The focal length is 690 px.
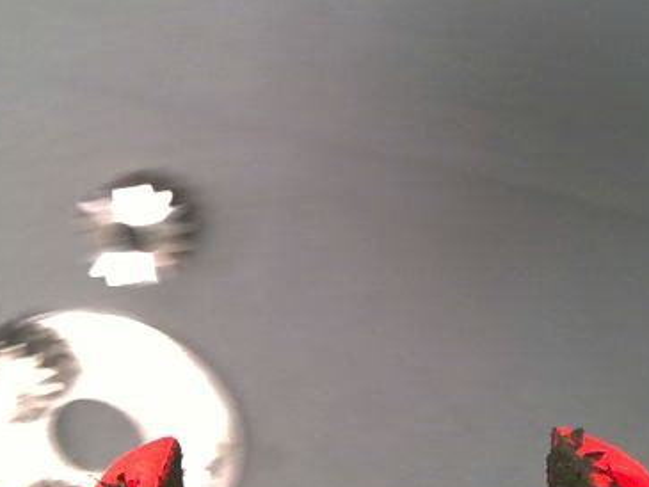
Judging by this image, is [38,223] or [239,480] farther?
[239,480]

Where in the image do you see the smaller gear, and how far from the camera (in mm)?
(139, 230), 291 mm

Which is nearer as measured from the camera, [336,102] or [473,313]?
[336,102]

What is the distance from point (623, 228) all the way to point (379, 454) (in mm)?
154

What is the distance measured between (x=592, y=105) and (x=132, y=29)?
18.0 cm

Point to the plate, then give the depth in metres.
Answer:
(187, 388), 0.319 metres

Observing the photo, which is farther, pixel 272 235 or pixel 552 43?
pixel 272 235

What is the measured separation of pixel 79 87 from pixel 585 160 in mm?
204

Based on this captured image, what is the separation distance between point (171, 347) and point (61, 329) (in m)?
0.05

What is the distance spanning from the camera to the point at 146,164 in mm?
280

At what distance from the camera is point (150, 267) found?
298 millimetres

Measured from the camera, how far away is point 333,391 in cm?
32.0

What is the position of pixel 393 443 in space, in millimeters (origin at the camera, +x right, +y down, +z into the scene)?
(34, 98, 331)

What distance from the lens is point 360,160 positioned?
0.906ft

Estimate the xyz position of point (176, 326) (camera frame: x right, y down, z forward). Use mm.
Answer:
(-67, 38, 309)

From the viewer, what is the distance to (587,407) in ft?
1.05

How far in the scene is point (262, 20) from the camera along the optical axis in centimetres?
25.7

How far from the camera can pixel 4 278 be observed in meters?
0.30

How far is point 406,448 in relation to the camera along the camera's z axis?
33.2 centimetres
